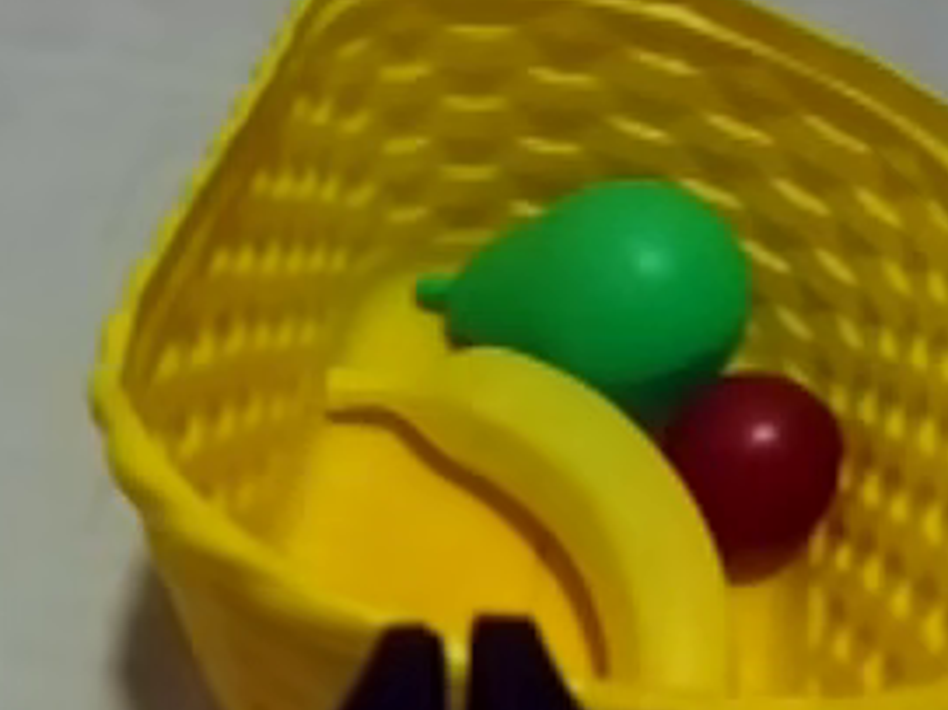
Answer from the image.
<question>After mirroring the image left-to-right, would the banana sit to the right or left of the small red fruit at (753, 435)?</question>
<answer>Right</answer>
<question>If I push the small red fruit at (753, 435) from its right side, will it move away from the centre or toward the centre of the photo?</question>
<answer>Toward the centre</answer>
